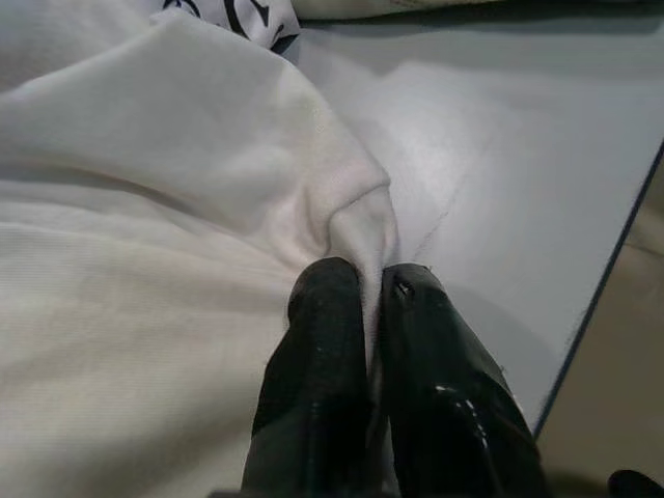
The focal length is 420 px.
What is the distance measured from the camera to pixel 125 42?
10.0 cm

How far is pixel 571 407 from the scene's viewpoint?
0.086 m

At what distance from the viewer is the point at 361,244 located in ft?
0.321

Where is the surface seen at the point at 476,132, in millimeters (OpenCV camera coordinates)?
(43, -35, 126)

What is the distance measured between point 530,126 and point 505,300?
5.9cm

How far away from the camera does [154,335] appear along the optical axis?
8.5 centimetres

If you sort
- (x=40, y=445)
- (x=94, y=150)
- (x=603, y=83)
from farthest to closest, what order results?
1. (x=603, y=83)
2. (x=94, y=150)
3. (x=40, y=445)

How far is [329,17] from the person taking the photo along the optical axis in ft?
0.598

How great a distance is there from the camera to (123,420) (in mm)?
73

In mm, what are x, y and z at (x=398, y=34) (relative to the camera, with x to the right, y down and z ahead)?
(25, -84, 164)

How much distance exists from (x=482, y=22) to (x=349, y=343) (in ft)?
0.468

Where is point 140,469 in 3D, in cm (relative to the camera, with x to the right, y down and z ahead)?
(-3.2, 3.7, 7.0)

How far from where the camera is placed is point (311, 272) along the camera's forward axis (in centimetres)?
8.5

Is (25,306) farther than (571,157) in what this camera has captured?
No

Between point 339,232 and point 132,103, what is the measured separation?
2.37 inches

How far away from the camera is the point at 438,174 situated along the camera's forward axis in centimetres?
12.1

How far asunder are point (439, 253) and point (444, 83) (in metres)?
0.071

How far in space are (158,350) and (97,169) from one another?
0.152 feet

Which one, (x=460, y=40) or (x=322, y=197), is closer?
(x=322, y=197)

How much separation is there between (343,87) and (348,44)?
0.025 metres

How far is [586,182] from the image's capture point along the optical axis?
109 millimetres

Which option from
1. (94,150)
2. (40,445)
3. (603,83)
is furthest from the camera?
(603,83)

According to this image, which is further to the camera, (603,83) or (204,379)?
(603,83)
